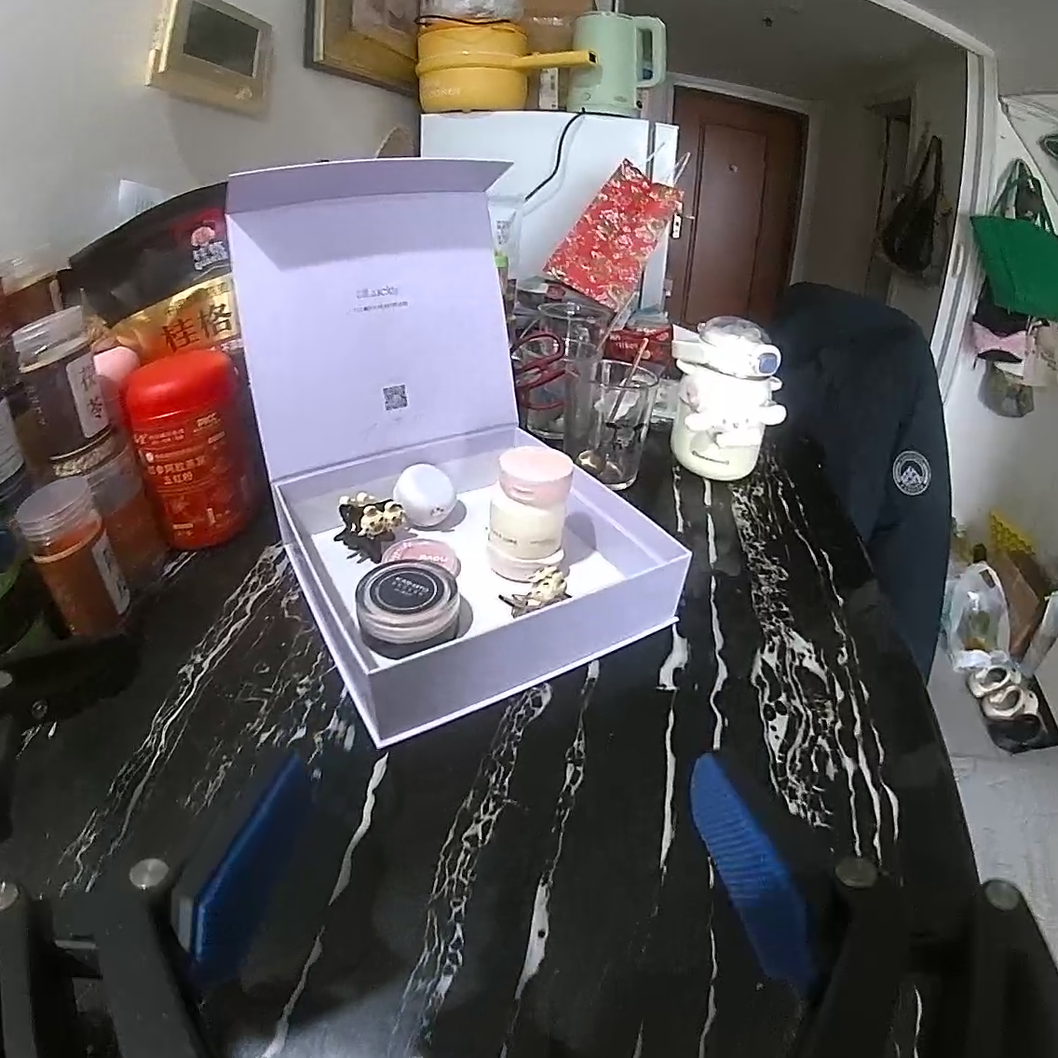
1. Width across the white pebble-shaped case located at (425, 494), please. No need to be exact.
Around 5 cm across.
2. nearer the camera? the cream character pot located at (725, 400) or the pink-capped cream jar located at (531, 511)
Looks like the pink-capped cream jar.
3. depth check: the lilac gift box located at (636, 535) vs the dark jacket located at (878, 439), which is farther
The dark jacket is further.
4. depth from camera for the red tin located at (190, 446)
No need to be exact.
It's about 39 cm away.
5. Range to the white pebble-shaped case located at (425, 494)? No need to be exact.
It's roughly 44 cm from the lens.
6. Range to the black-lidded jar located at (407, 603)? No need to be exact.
About 35 cm from the camera.
